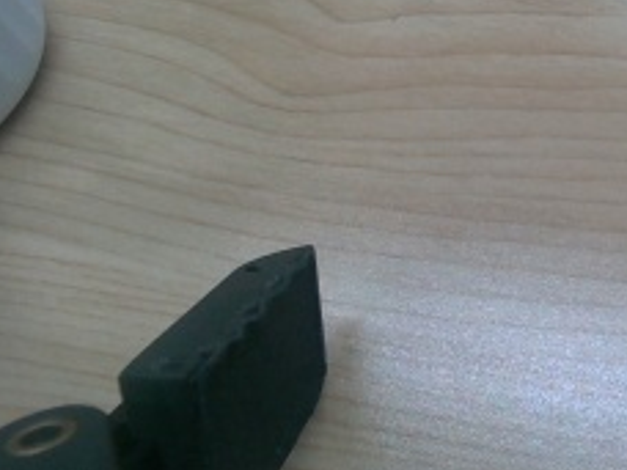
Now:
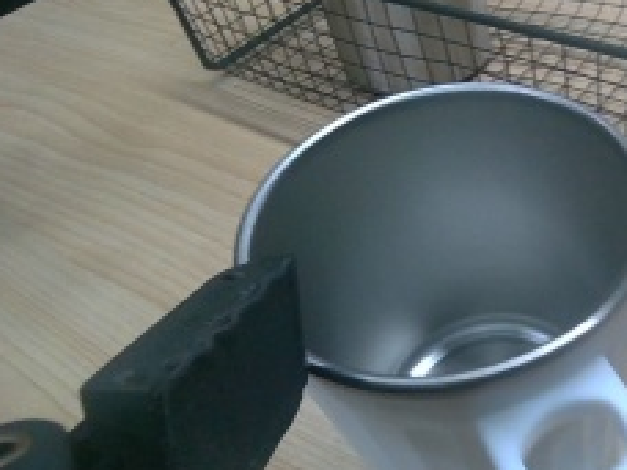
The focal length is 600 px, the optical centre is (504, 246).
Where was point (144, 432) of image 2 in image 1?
on the gripper
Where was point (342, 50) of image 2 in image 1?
out of view
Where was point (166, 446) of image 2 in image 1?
on the gripper
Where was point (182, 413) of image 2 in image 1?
on the gripper
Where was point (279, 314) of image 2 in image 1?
on the gripper
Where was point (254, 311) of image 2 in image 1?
on the gripper
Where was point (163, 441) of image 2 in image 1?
on the gripper
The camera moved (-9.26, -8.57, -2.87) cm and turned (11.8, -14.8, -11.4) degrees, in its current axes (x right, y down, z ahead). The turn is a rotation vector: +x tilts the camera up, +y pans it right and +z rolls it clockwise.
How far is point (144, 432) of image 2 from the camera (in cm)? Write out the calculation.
In image 1: it moves with the camera, so can't triangulate
Depth by eye ≈ 5.8 cm
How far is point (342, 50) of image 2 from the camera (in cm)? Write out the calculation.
In image 1: out of view, so can't triangulate
Depth by eye ≈ 32.0 cm
